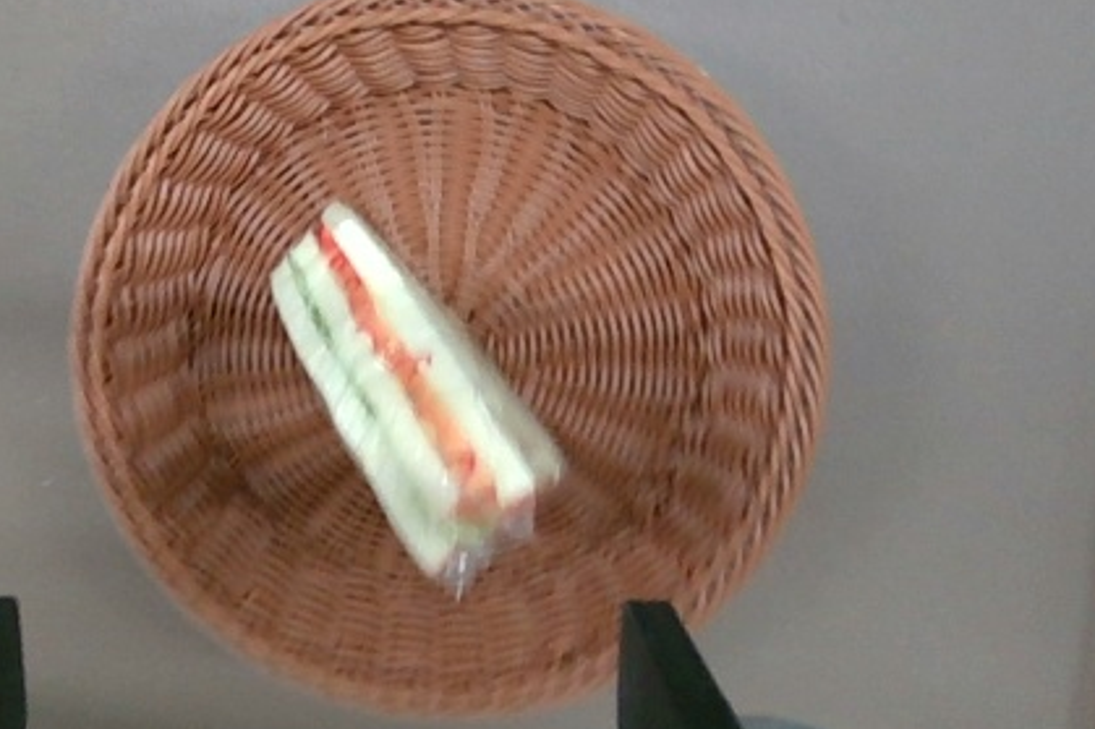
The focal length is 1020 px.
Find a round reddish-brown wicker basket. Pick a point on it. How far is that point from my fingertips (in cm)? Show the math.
Where the fingertips would meet: at (329, 615), depth ≈ 16.3 cm
Round reddish-brown wicker basket: at (550, 165), depth ≈ 42.2 cm
Ahead = object depth - fingertip depth = 42.2 - 16.3 = 25.9 cm
Right of the fingertips ≈ 7.3 cm
Down from the fingertips ≈ -10.4 cm
Total distance = √(ahead² + right² + down²) = √(25.9² + 7.3² + (-10.4)²) = 28.8 cm
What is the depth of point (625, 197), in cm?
42.5
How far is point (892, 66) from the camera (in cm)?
42.4
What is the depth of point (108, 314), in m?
0.402
